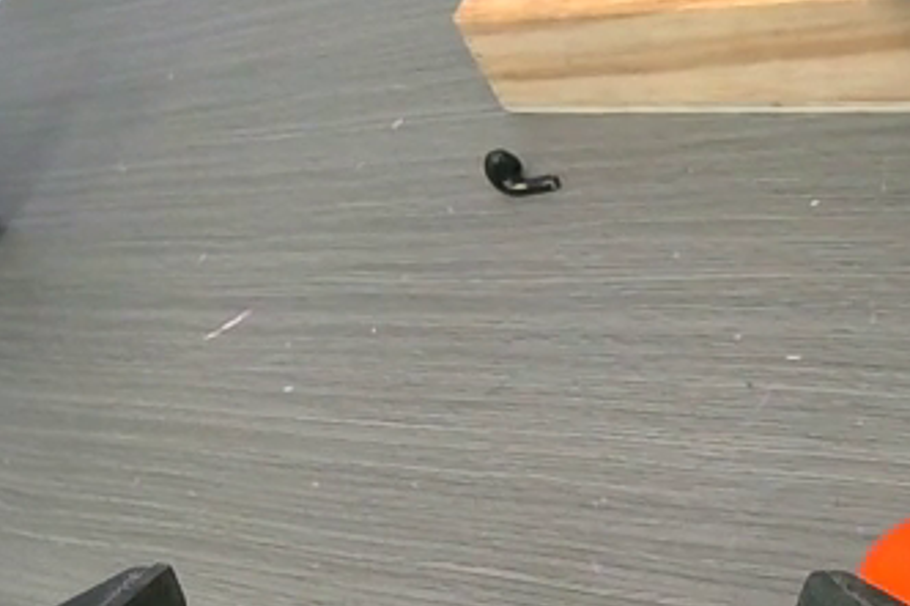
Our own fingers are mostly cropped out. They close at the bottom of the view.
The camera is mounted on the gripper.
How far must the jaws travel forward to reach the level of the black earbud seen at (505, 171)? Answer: Roughly 286 millimetres.
